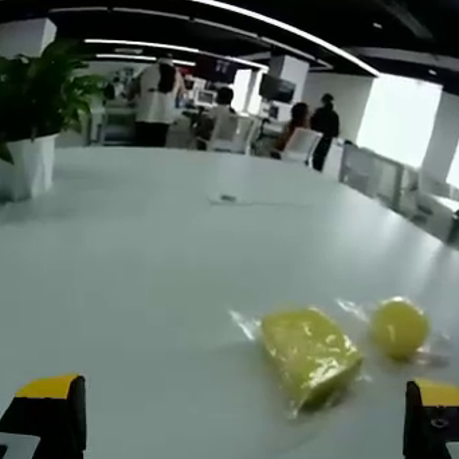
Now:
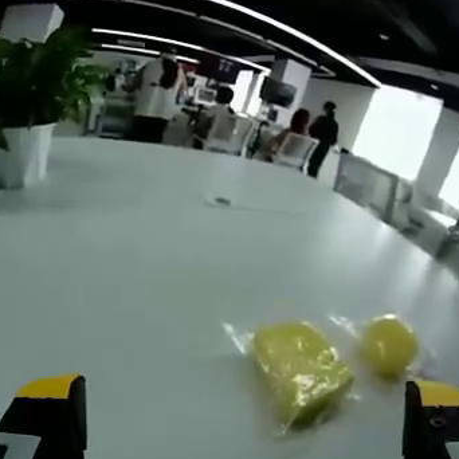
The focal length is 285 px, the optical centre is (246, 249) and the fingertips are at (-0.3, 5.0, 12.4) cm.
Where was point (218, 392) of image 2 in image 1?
[226, 378]
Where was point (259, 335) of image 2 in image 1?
[266, 322]
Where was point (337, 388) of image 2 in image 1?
[346, 370]
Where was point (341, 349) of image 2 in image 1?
[351, 334]
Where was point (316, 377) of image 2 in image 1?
[324, 360]
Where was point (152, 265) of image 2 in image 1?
[159, 262]
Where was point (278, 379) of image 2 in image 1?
[285, 363]
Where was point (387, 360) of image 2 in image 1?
[397, 342]
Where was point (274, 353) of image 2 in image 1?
[281, 338]
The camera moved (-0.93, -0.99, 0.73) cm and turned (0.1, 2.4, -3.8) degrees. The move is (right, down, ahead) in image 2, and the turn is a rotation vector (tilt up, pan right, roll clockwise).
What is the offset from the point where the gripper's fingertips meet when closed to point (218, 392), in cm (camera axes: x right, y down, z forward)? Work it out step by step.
Same point in image 1: (226, 378)
Lens distortion: too large to triangulate
Estimated depth ≈ 22.6 cm
Right of the camera ≈ -2.4 cm
Down from the camera ≈ 12.5 cm
From the fingertips = (right, down, depth) − fingertips = (-2.4, 12.5, 22.6) − (-0.3, 5.0, 12.4) = (-2.1, 7.5, 10.2) cm
Would the fingertips close on that exact spot? no
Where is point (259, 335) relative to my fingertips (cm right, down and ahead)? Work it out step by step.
Same point in image 1: (266, 322)
Lens distortion: too large to triangulate
Estimated depth ≈ 25.7 cm
Right of the camera ≈ 1.2 cm
Down from the camera ≈ 8.1 cm
From the fingertips = (right, down, depth) − fingertips = (1.2, 8.1, 25.7) − (-0.3, 5.0, 12.4) = (1.5, 3.1, 13.3) cm
Would the fingertips close on that exact spot? no
